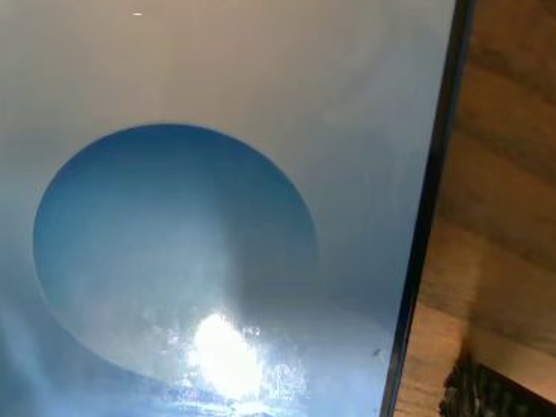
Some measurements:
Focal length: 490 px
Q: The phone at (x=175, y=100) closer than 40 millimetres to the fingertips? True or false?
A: False.
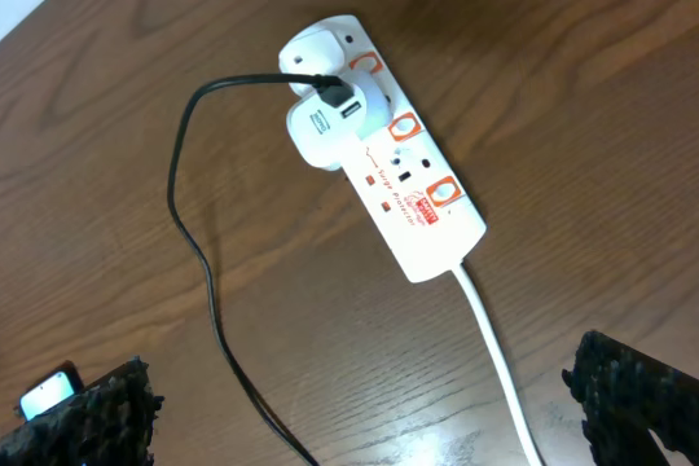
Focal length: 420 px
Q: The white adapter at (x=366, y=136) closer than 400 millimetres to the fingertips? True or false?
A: True.
